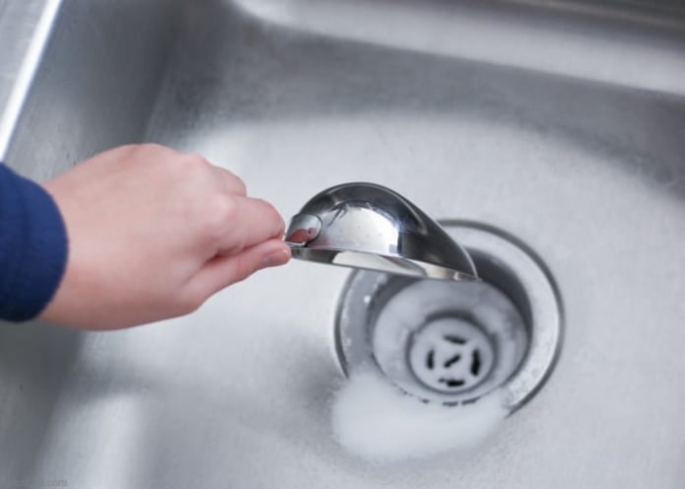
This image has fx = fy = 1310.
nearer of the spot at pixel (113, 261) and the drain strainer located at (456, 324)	The spot at pixel (113, 261)
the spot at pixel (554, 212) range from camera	650 mm
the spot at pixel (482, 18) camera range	683 mm
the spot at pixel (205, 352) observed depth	639 mm
